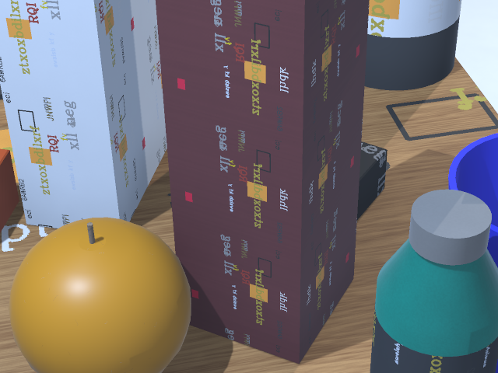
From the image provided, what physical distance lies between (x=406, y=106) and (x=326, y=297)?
0.212 m

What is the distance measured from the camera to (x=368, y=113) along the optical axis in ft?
2.228

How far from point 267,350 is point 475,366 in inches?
4.95

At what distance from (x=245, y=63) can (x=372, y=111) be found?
0.911ft

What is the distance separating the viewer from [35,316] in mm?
448

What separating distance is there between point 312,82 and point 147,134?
0.680 feet

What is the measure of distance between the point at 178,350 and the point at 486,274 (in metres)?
0.151

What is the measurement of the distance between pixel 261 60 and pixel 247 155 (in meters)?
0.049

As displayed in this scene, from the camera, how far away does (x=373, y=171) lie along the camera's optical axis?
586mm

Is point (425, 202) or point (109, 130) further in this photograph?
point (109, 130)

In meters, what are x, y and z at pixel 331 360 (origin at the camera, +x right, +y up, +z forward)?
(0.040, -0.084, 0.504)

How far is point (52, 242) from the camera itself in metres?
0.464

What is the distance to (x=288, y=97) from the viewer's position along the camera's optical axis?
0.415m

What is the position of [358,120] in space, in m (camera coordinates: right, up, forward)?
(0.051, 0.031, 0.484)

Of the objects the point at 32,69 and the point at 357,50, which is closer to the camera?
the point at 357,50

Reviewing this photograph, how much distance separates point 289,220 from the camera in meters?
0.452

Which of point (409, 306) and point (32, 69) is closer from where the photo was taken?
point (409, 306)

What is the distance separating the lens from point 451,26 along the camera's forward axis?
2.266 feet

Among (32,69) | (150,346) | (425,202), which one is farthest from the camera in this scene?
(32,69)

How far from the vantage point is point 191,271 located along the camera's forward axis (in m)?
0.501

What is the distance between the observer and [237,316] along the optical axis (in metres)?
0.503

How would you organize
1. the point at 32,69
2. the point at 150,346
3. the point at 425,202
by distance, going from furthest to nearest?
the point at 32,69 > the point at 150,346 > the point at 425,202

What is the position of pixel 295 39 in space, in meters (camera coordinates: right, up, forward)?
(0.018, 0.056, 0.398)
